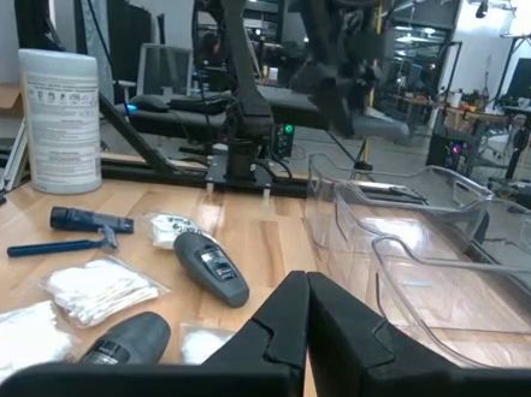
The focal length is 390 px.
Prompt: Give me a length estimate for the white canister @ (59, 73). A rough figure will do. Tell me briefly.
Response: A ruler laid along the white canister @ (59, 73) would read about 210 millimeters.

